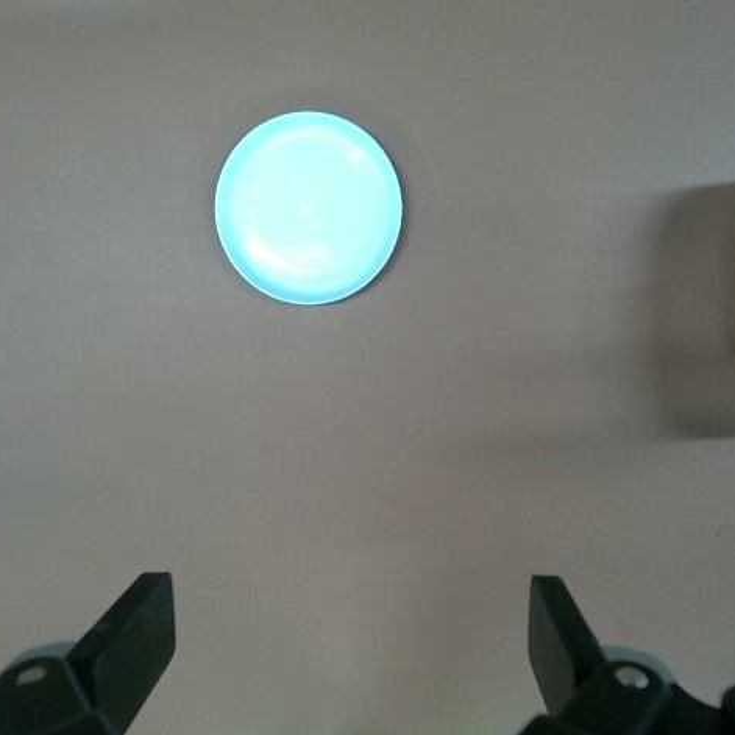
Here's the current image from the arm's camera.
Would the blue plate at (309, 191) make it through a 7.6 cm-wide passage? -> No
